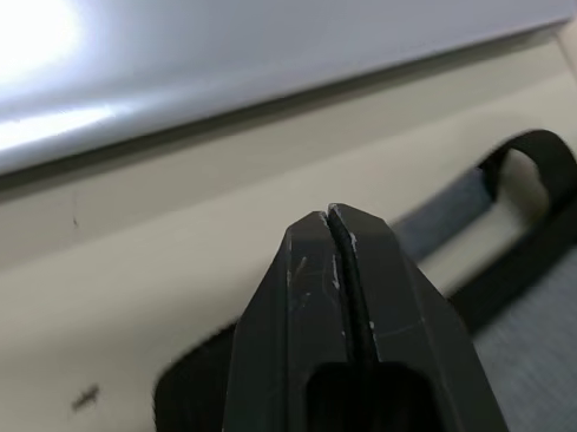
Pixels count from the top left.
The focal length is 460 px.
Of point (56, 171) and point (315, 119), the one with the larger depth is point (315, 119).
Point (243, 110) has a depth from the camera of 14.9 centimetres.
Point (135, 235) lies at a distance from point (56, 171) of about 2.7 centimetres.
